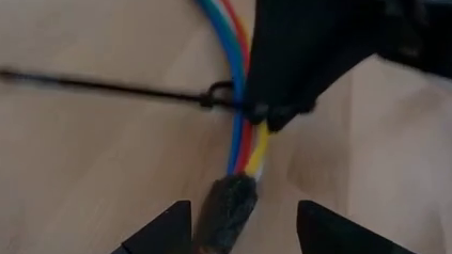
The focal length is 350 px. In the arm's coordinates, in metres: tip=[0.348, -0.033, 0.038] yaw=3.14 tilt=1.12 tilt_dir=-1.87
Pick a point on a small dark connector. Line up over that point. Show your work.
Small dark connector: at (226, 222)
Spot straight below the gripper: (206, 246)
Offset right in the image: about 0.006 m
Offset up in the image: about 0.010 m
Image right, in the arm's axes = (cos(yaw), sin(yaw)) = (cos(3.14), sin(3.14)) = (-1.000, 0.002)
Image up, in the arm's axes = (-sin(yaw), cos(yaw)) = (-0.002, -1.000)
Move = offset right * image right + offset up * image up = 0.006 * (-1.000, 0.002) + 0.010 * (-0.002, -1.000) = (-0.006, -0.010) m
Target = tip + move = (0.348, -0.033) + (-0.006, -0.010) = (0.342, -0.043) m
Distance to move = sqrt((-0.006)^2 + (-0.010)^2) = 0.012 m
Lined up already (within 0.02 m)? 0.012 < 0.02, so yes
